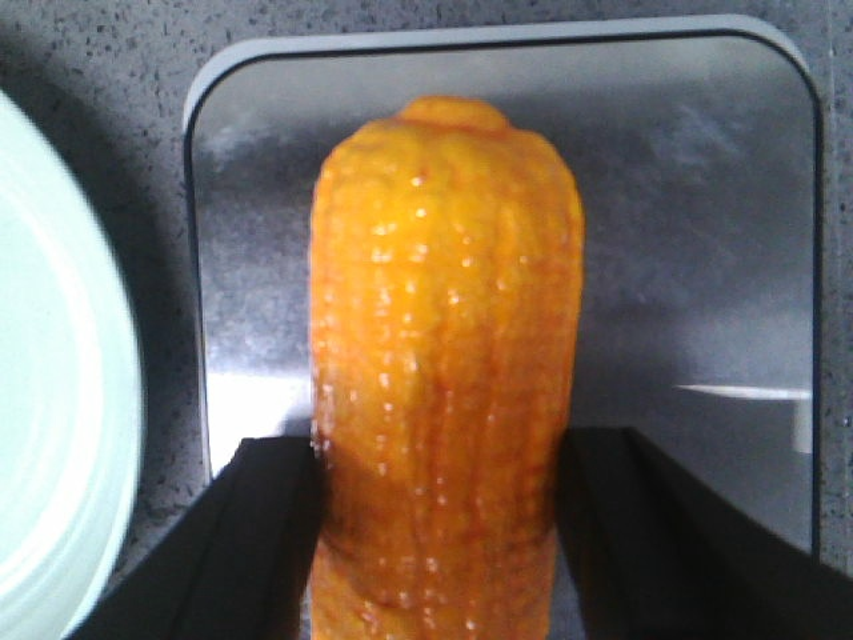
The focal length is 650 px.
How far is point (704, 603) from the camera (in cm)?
7.4
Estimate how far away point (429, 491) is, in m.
0.100
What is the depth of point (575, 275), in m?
0.107
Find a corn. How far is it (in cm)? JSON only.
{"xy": [448, 219], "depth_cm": 9.4}
